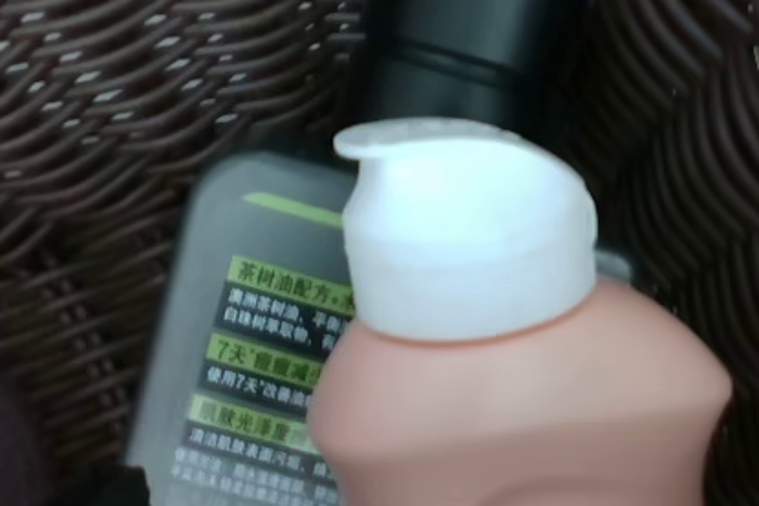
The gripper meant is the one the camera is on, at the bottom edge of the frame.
Q1. how far should the hand go to the side and up or down to be in front of the dark green black-capped bottle seen at (264, 384)
A1. To center the dark green black-capped bottle seen at (264, 384) on the tool axis, the gripper moves 2.6 centimeters to the left and 0.2 centimeters up.

Q2. what's the forward distance to the dark green black-capped bottle seen at (264, 384) from the fingertips along the gripper's pointing direction
A2. Measured along the approach axis, the fingertips are short of the dark green black-capped bottle seen at (264, 384) by 1.9 centimeters.

